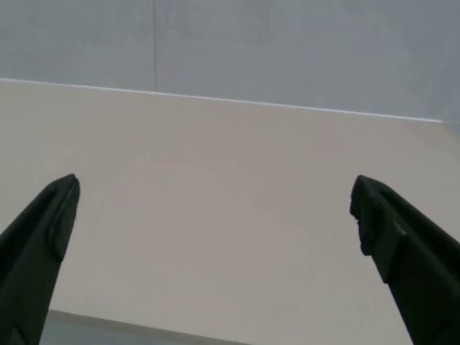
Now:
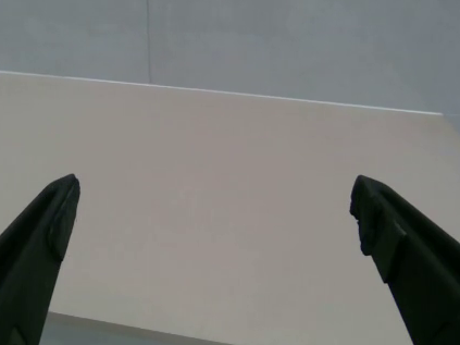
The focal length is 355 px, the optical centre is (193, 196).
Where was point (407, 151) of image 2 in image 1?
[408, 157]
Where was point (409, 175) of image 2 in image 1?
[411, 180]
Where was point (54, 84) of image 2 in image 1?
[62, 91]
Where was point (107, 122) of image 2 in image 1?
[115, 129]
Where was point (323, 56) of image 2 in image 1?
[325, 64]
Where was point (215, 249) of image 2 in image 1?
[225, 252]
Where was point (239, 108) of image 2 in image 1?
[244, 115]
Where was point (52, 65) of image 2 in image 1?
[59, 73]
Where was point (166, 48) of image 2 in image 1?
[172, 56]
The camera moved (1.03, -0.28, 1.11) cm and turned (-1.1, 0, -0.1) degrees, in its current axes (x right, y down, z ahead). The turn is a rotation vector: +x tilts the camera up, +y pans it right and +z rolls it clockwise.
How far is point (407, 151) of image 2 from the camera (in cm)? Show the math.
Match in image 1: (408, 157)
Lens distortion: small
With the camera's turn undone = (408, 157) rotated by (1.1, 0, 0.1) degrees = (409, 150)
Parallax in x = 409 − 407 = 2 px, too small to triangulate
Depth by eye ≈ 55.1 cm
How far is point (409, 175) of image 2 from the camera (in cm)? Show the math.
Match in image 1: (411, 180)
Lens distortion: small
With the camera's turn undone = (411, 180) rotated by (1.1, 0, 0.1) degrees = (411, 174)
Parallax in x = 411 − 409 = 2 px, too small to triangulate
Depth by eye ≈ 49.1 cm
